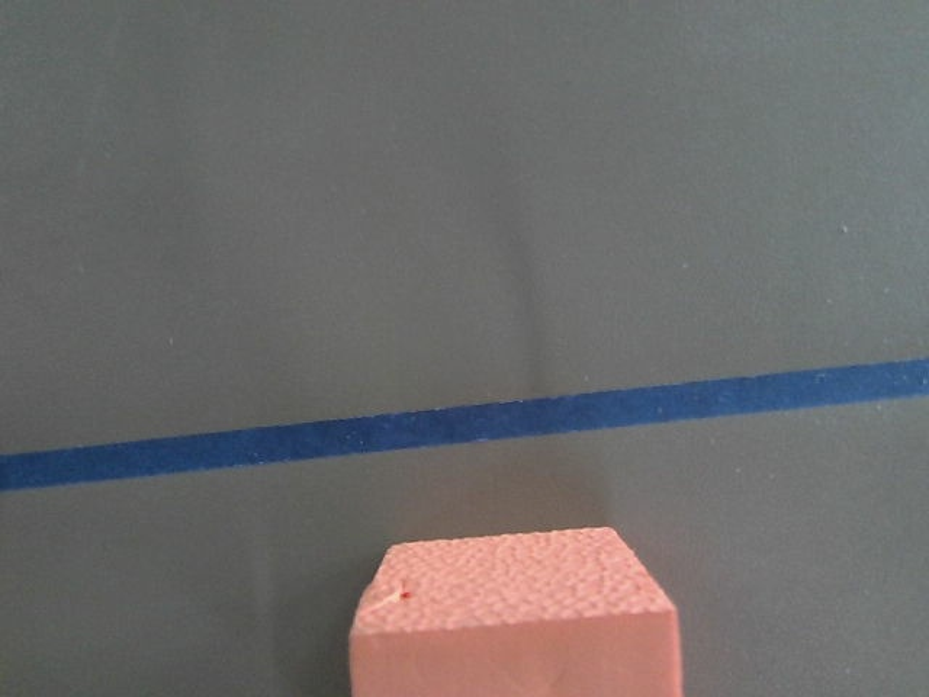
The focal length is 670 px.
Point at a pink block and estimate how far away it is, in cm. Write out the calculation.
Location: (537, 613)
Edge pixels: (356, 612), (675, 612)
Span in pixels = 675 - 356 = 319 px
Real span ~ 5.8 cm
Distance = focal length * real span / span in pixels = 670 * 5.8 / 319 = 12.2 cm
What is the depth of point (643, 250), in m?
0.176
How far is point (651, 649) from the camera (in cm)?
11.7
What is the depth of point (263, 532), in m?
0.178
